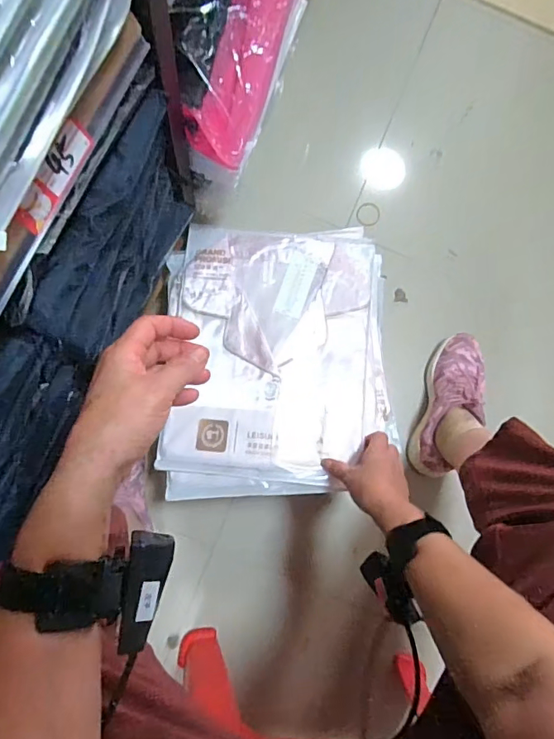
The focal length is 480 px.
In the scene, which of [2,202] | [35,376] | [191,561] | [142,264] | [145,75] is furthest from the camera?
[191,561]

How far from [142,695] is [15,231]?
0.35 meters

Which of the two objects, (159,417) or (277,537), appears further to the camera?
(277,537)

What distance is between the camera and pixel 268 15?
0.53m

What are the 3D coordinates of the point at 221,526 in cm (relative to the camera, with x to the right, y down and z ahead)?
(-9.3, 26.1, 79.4)

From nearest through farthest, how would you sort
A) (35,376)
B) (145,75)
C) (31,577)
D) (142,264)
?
(31,577), (145,75), (35,376), (142,264)

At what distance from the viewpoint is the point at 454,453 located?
0.71 meters

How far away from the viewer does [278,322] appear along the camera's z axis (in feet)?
2.17

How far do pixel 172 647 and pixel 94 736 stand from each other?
514mm

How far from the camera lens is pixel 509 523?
1.427 feet

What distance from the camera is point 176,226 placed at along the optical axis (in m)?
0.65

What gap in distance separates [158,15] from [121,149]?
0.11m

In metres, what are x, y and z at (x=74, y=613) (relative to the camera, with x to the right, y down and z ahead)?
(-0.118, 0.142, 0.277)

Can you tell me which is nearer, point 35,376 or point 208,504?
point 35,376

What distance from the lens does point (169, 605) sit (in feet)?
2.48

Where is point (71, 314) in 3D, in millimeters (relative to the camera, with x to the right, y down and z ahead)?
(-199, -53, 464)

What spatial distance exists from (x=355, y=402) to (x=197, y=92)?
0.42 meters

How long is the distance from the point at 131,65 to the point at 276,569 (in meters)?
0.72

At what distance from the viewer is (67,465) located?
289 mm

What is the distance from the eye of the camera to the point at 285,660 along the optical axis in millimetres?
770

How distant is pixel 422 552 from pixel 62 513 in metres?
0.31

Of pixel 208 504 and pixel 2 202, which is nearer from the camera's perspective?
pixel 2 202

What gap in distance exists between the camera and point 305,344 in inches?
25.60
